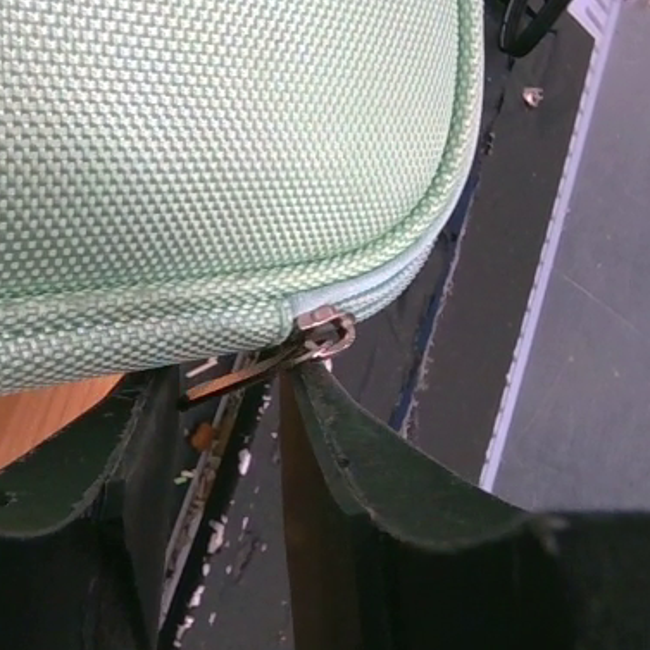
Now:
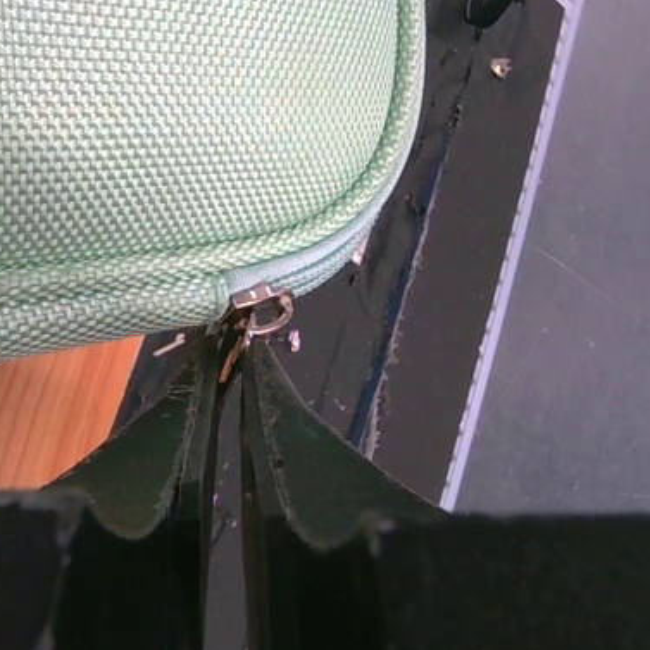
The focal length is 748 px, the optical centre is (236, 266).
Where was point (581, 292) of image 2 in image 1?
[607, 321]
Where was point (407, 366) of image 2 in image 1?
[436, 392]
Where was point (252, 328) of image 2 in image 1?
[314, 350]
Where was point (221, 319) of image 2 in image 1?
[284, 342]
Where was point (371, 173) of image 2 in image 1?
[430, 199]
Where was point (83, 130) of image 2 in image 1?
[160, 157]
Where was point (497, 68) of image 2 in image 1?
[529, 97]
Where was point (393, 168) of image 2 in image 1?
[452, 194]
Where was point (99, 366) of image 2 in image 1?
hidden
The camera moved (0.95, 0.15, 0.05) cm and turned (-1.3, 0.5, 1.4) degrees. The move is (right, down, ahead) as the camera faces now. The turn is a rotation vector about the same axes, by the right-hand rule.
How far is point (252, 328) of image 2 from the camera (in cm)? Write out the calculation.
In image 1: (314, 350)
Lens distortion: small
Without the rotation = (314, 350) rotated by (1.3, -0.5, -1.4) degrees = (309, 331)
Disparity in x = 309 - 252 = 57 px
Pixels from centre = 309 - 236 = 73 px
Depth = (focal length * move right - pixels from centre * move ahead) / disparity = (748 * 0.95 - 73 * 0.05) / 57 = (710.6 - 3.65) / 57 = 706.95 / 57 = 12.4 cm
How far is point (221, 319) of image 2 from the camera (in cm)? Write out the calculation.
In image 1: (284, 342)
Lens distortion: small
Without the rotation = (284, 342) rotated by (1.3, -0.5, -1.4) degrees = (279, 324)
Disparity in x = 279 - 221 = 58 px
Pixels from centre = 279 - 236 = 43 px
Depth = (focal length * move right - pixels from centre * move ahead) / disparity = (748 * 0.95 - 43 * 0.05) / 58 = (710.6 - 2.15) / 58 = 708.45 / 58 = 12.2 cm
